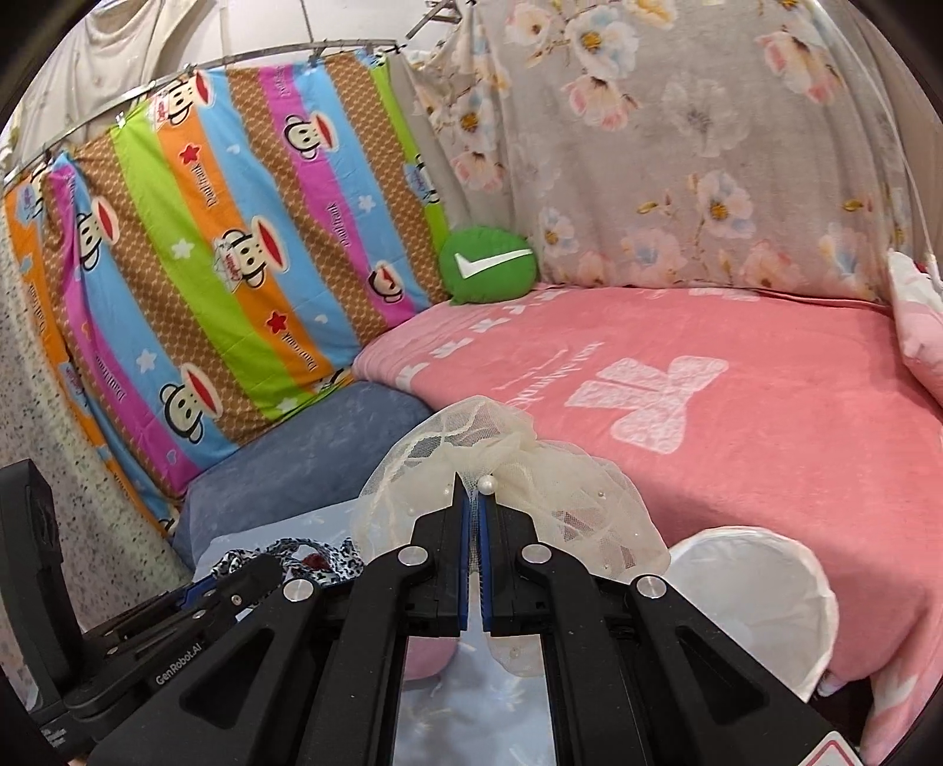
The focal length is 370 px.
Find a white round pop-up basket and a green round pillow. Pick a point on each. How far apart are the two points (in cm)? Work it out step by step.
White round pop-up basket: at (754, 581), depth ≈ 30.2 cm
Green round pillow: at (486, 264), depth ≈ 124.1 cm
Offset in the image plane ≈ 75.3 cm
Depth offset = 124.1 − 30.2 = 93.9 cm
Straight-line distance = √(offset in the image plane² + depth offset²) = √(75.3² + 93.9²) = 120.4 cm
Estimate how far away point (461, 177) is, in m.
1.155
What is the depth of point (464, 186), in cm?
118.0
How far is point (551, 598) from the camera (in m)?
0.065
